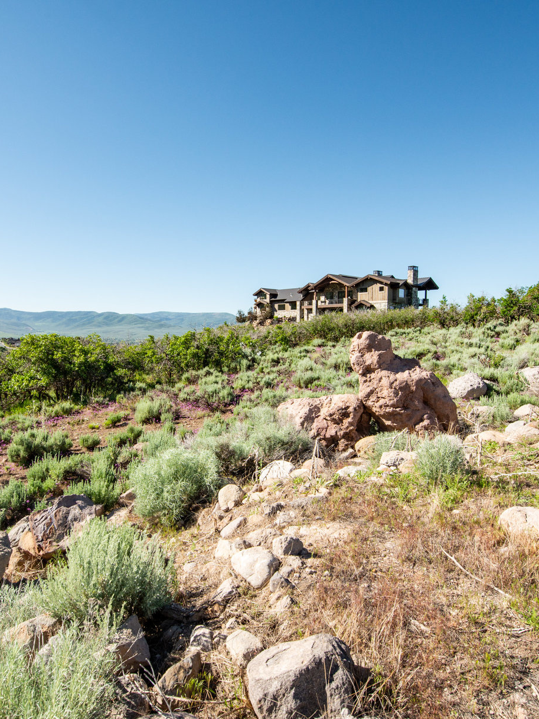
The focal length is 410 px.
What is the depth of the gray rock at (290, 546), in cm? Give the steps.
Endpoints: (272, 546), (303, 544)
Real span: about 27.2 cm
Apparent span = sqrt((303 - 272)^2 + (546 - 544)^2) = 31 px
Depth = focal length * real span / apparent span = 410 * 27.2 / 31 = 359.7 cm
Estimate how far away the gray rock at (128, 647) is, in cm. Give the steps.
Endpoints: (128, 617), (148, 666)
Real span: about 31.8 cm
Apparent span = sqrt((148 - 128)^2 + (666 - 617)^2) = 53 px
Depth = focal length * real span / apparent span = 410 * 31.8 / 53 = 246.0 cm
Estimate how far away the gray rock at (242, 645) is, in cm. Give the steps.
Endpoints: (229, 635), (252, 658)
Real span: about 20.4 cm
Apparent span = sqrt((252 - 229)^2 + (658 - 635)^2) = 33 px
Depth = focal length * real span / apparent span = 410 * 20.4 / 33 = 253.5 cm
